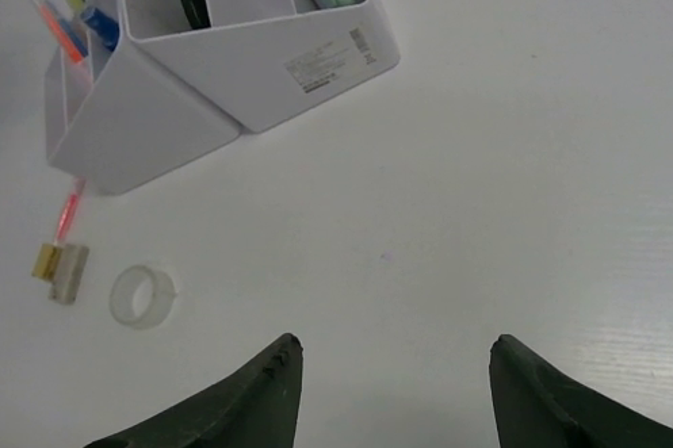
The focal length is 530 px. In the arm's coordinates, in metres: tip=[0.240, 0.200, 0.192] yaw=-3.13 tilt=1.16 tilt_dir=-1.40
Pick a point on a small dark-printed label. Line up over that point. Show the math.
Small dark-printed label: pixel (317, 61)
Spot straight below the gripper: (506, 388)
Gap right in the image ≈ -0.117 m
Gap up in the image ≈ 0.237 m
Image right, in the arm's axes = (cos(yaw), sin(yaw)) = (cos(-3.13), sin(-3.13)) = (-1.000, -0.012)
Image up, in the arm's axes = (-sin(yaw), cos(yaw)) = (0.012, -1.000)
Move = gap right × image right + gap up × image up = -0.117 × (-1.000, -0.012) + 0.237 × (0.012, -1.000) = (0.120, -0.236) m
Target = tip + move = (0.240, 0.200) + (0.120, -0.236) = (0.360, -0.036) m
Length of the move = √(0.120² + (-0.236)²) = 0.265 m
Lined up before moving (within 0.02 m)? 0.265 ≥ 0.02, so no
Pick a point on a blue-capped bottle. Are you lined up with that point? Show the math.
Blue-capped bottle: pixel (98, 27)
Spot straight below the gripper: (506, 388)
Gap right in the image ≈ -0.245 m
Gap up in the image ≈ 0.241 m
Image right, in the arm's axes = (cos(yaw), sin(yaw)) = (cos(-3.13), sin(-3.13)) = (-1.000, -0.012)
Image up, in the arm's axes = (-sin(yaw), cos(yaw)) = (0.012, -1.000)
Move = gap right × image right + gap up × image up = -0.245 × (-1.000, -0.012) + 0.241 × (0.012, -1.000) = (0.248, -0.238) m
Target = tip + move = (0.240, 0.200) + (0.248, -0.238) = (0.488, -0.038) m
Length of the move = √(0.248² + (-0.238)²) = 0.344 m
Lined up (within 0.02 m)? 0.344 ≥ 0.02, so no
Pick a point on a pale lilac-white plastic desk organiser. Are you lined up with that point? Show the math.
Pale lilac-white plastic desk organiser: pixel (233, 71)
Spot straight below the gripper: (506, 388)
Gap right in the image ≈ -0.167 m
Gap up in the image ≈ 0.220 m
Image right, in the arm's axes = (cos(yaw), sin(yaw)) = (cos(-3.13), sin(-3.13)) = (-1.000, -0.012)
Image up, in the arm's axes = (-sin(yaw), cos(yaw)) = (0.012, -1.000)
Move = gap right × image right + gap up × image up = -0.167 × (-1.000, -0.012) + 0.220 × (0.012, -1.000) = (0.170, -0.218) m
Target = tip + move = (0.240, 0.200) + (0.170, -0.218) = (0.410, -0.018) m
Length of the move = √(0.170² + (-0.218)²) = 0.276 m
Lined up (within 0.02 m)? 0.276 ≥ 0.02, so no
